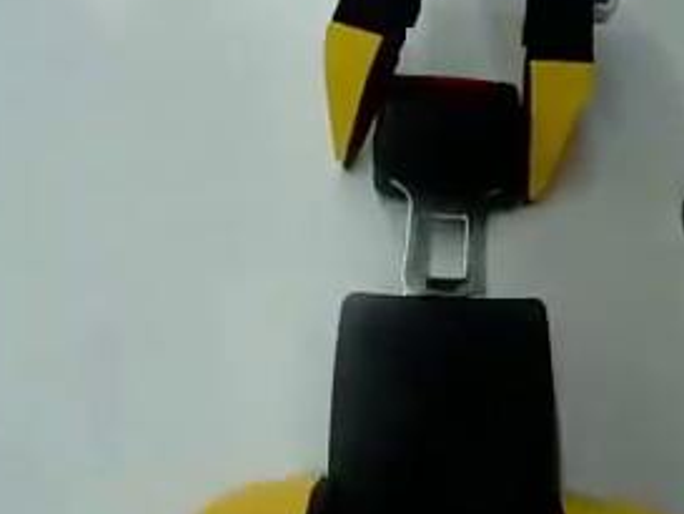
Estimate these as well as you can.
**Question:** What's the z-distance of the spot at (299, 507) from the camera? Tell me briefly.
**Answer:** The camera is 10 centimetres from the spot at (299, 507).

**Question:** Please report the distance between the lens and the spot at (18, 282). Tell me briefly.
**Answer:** It's 18 centimetres away.

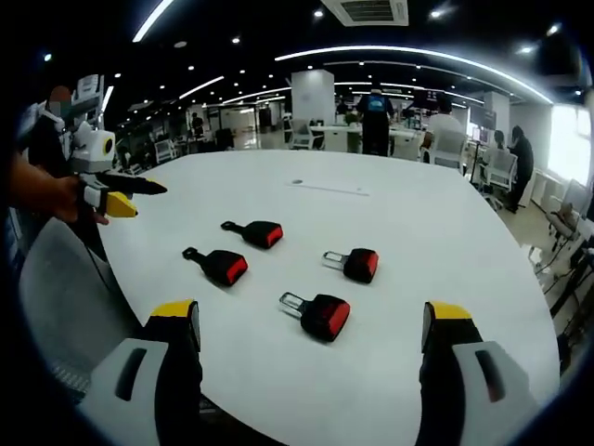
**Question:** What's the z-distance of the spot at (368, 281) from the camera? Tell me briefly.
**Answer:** The camera is 28 centimetres from the spot at (368, 281).

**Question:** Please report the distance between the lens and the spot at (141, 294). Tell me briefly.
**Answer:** It's 25 centimetres away.

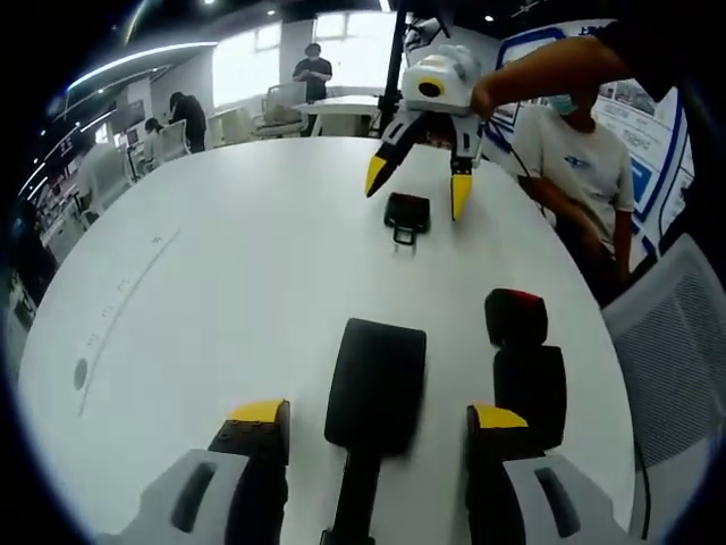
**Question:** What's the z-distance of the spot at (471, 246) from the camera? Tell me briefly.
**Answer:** The camera is 25 centimetres from the spot at (471, 246).

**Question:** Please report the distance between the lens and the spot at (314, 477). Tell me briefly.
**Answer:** It's 10 centimetres away.

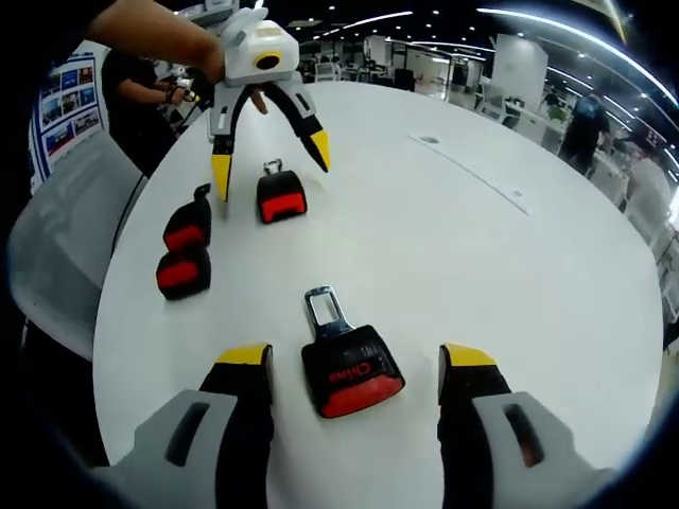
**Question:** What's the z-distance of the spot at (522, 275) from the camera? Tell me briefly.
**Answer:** The camera is 18 centimetres from the spot at (522, 275).

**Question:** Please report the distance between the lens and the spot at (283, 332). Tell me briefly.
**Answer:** It's 15 centimetres away.

